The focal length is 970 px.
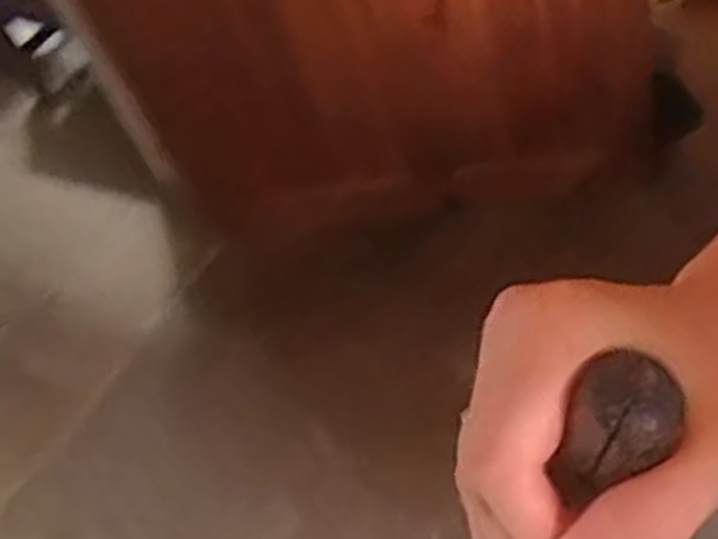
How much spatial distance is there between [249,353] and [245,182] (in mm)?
293

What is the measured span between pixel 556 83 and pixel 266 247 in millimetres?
568

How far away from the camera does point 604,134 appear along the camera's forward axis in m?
1.66

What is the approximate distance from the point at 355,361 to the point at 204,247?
32.1cm

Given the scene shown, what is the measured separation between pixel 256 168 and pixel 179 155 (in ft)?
0.39

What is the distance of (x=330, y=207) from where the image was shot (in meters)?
1.69

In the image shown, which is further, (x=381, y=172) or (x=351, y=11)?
(x=381, y=172)

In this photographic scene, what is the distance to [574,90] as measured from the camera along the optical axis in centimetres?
161.8

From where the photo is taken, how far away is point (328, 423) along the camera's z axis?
171.3 cm

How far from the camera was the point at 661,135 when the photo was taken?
5.500 feet

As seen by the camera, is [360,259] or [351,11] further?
[360,259]

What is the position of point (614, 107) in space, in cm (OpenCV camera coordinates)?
(44.2, -28.0, 164.1)

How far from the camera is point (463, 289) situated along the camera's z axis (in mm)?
1743

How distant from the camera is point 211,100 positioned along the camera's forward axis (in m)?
1.54

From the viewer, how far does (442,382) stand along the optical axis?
5.652 ft

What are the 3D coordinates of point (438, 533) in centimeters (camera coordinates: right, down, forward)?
(11.7, 37.8, 138.5)

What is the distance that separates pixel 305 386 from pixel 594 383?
151.2 cm

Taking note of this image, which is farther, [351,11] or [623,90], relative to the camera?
[623,90]

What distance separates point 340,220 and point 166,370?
14.99 inches

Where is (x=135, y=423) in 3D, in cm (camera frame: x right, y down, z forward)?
(-35.2, 25.3, 167.2)

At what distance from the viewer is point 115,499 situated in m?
1.63
